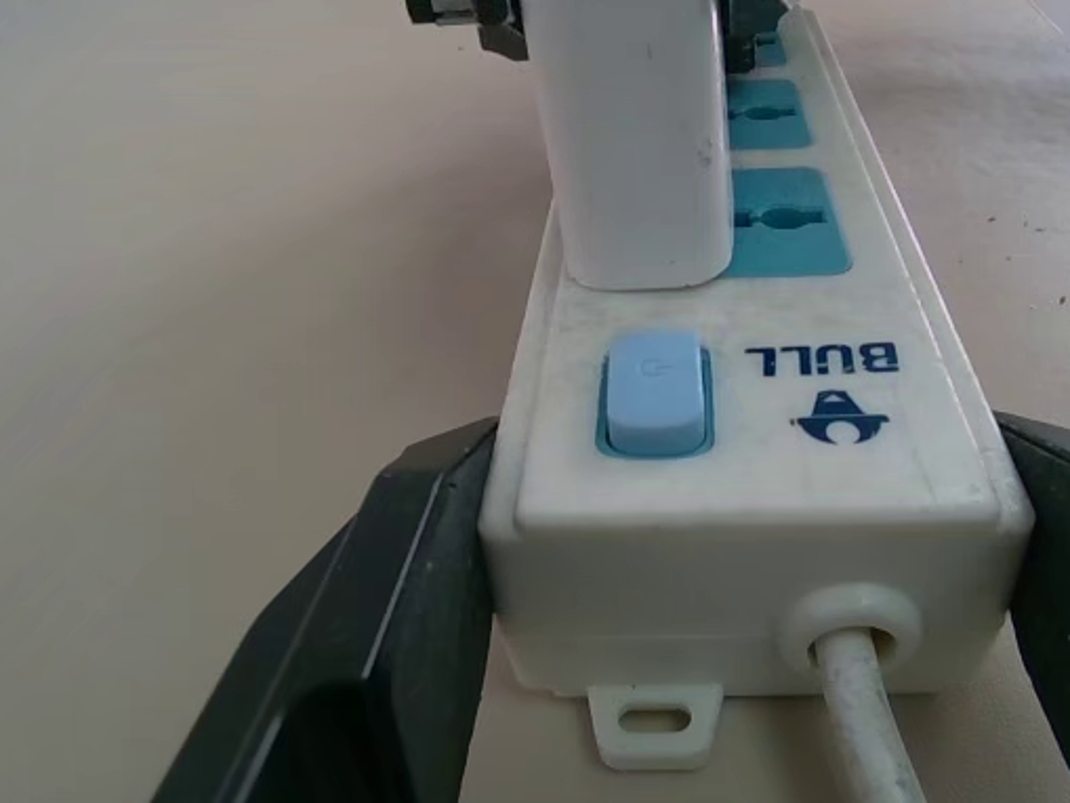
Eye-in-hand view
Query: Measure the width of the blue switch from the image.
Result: 12 mm
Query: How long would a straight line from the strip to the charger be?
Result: 45 mm
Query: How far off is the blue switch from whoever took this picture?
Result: 92 mm
